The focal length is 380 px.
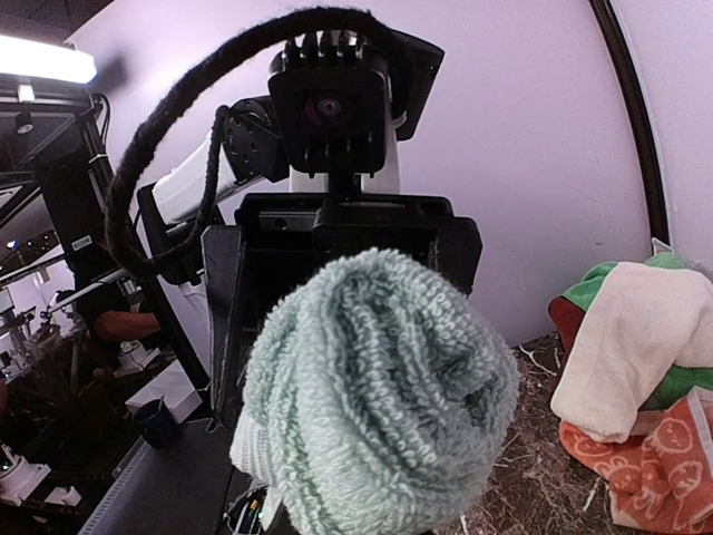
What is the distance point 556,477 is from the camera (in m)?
0.353

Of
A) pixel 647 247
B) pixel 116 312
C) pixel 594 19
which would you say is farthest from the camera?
pixel 116 312

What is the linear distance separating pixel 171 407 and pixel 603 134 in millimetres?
1071

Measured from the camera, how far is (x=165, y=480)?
0.239 feet

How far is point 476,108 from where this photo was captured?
0.591 m

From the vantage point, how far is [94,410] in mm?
2615

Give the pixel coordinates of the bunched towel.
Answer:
(379,391)

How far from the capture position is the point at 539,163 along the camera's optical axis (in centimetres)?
60.7

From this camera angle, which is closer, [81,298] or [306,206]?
[306,206]

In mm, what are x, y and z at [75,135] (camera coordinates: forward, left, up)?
(648, 585, 287)

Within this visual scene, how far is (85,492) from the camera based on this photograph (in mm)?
591

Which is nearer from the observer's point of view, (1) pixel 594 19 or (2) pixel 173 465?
(2) pixel 173 465

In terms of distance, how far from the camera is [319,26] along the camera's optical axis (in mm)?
99

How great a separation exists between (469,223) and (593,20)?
0.708m

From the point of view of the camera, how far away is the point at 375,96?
11.1cm

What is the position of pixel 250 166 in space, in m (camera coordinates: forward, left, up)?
(0.267, 0.070, 0.074)

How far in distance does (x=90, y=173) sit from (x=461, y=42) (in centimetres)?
79.1

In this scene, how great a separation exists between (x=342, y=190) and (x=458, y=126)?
0.515 m
